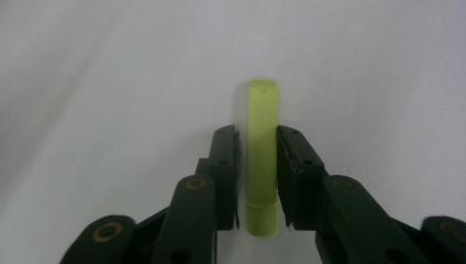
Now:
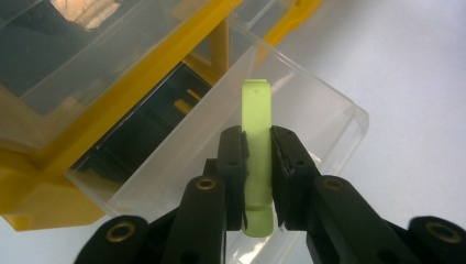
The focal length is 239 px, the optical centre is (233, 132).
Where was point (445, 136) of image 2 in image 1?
[298, 32]
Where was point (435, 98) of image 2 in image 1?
out of view
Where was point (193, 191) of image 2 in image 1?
on the gripper
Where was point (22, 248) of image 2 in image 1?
out of view
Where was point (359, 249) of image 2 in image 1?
on the gripper
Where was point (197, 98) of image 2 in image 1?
out of view
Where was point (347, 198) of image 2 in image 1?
on the gripper
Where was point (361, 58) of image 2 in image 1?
out of view
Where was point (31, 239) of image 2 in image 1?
out of view
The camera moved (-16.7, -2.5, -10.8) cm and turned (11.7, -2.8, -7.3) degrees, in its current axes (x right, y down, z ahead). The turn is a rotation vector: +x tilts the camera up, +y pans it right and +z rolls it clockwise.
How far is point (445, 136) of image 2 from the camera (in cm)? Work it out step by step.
Same point in image 1: (298, 32)
Lens distortion: small
With the camera's turn undone = (298, 32) rotated by (-11.7, 2.8, 7.3) degrees = (315, 94)
Parallax in x = 315 − 445 = -130 px
Pixels from centre = 315 − 233 = 82 px
Depth = (focal length × move right − pixels from centre × move ahead) ÷ parallax = (239 × (-16.7) − 82 × (-10.8)) ÷ (-130) = (-3991.3 − (-885.6)) ÷ (-130) = -3105.7 ÷ (-130) = 23.9 cm
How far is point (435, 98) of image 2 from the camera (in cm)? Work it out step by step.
Same point in image 1: out of view, so can't triangulate
Depth by eye ≈ 24.8 cm
